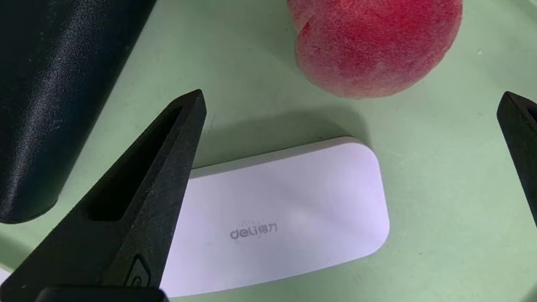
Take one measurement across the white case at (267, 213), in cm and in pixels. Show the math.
Actual span: about 6.1 cm
Opposite edges: (255, 156), (281, 278)
Apparent span = sqrt((281 - 255)^2 + (278 - 156)^2) = 125 px
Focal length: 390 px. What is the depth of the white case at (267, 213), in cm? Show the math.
Distance = focal length * actual span / apparent span = 390 * 6.1 / 125 = 19.0 cm
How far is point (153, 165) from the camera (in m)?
0.087
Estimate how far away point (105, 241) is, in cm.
6.8
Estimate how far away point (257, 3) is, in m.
0.189
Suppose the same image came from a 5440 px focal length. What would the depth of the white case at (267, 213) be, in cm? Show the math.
Distance = focal length * actual span / apparent span = 5440 * 6.1 / 125 = 265.5 cm
